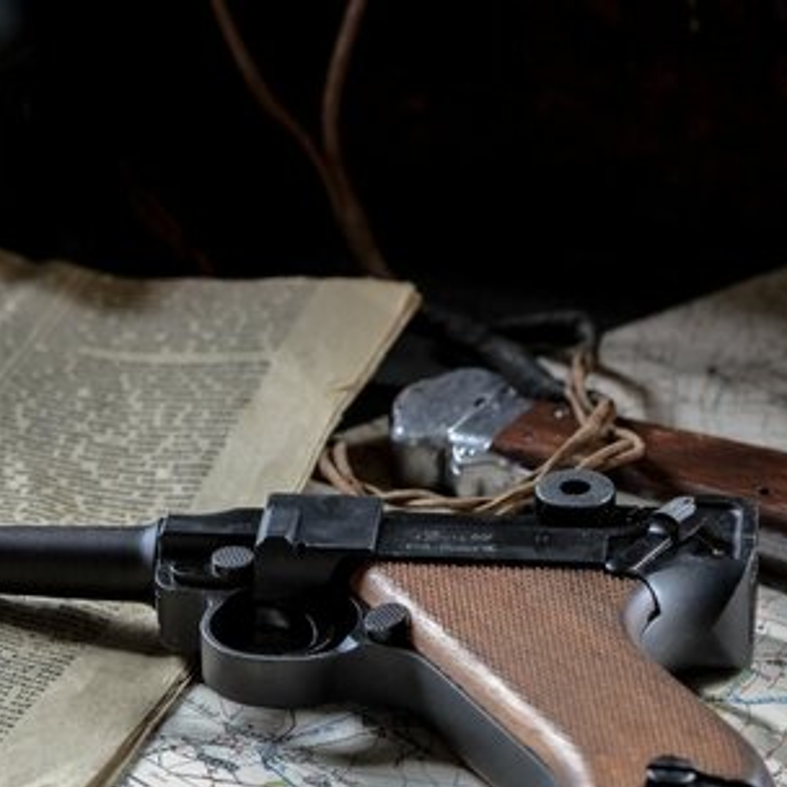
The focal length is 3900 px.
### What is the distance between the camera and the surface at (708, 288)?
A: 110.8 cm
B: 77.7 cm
A

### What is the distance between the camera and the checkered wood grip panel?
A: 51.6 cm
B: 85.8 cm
B

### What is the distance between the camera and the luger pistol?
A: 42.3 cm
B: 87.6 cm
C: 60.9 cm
B

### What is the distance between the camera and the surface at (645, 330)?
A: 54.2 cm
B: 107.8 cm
B

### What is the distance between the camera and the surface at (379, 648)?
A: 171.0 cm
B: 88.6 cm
B

